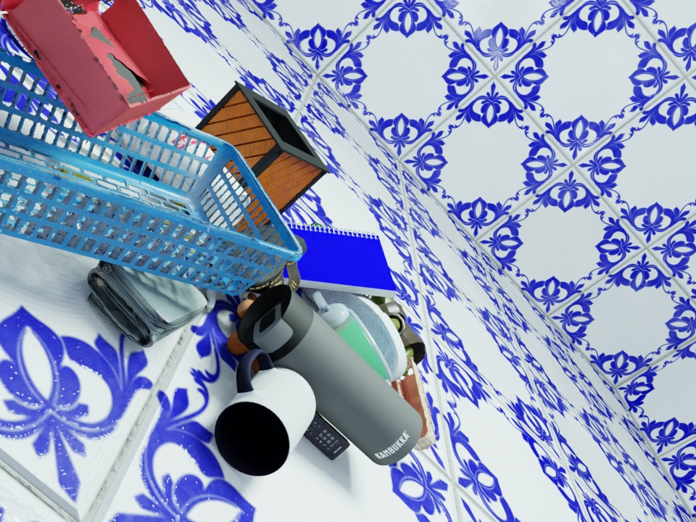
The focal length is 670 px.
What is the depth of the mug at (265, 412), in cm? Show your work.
Opposite edges: (291, 370), (229, 464)
Physical size across the view ≈ 11.7 cm
Size in pixels = √((291 - 229)² + (464 - 370)²) = 113 px
Distance = focal length × physical size / size in pixels = 670 × 11.7 / 113 = 69.4 cm
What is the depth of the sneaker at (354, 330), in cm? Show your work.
Opposite edges: (306, 289), (399, 379)
Physical size across the view ≈ 20.5 cm
Size in pixels = √((399 - 306)² + (379 - 289)²) = 129 px
Distance = focal length × physical size / size in pixels = 670 × 20.5 / 129 = 106.5 cm
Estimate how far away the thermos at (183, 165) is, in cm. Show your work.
Opposite edges: (132, 122), (256, 219)
Physical size across the view ≈ 22.0 cm
Size in pixels = √((256 - 132)² + (219 - 122)²) = 157 px
Distance = focal length × physical size / size in pixels = 670 × 22.0 / 157 = 93.9 cm
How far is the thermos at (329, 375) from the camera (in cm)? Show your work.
Opposite edges: (253, 303), (413, 448)
Physical size across the view ≈ 25.2 cm
Size in pixels = √((413 - 253)² + (448 - 303)²) = 216 px
Distance = focal length × physical size / size in pixels = 670 × 25.2 / 216 = 78.2 cm
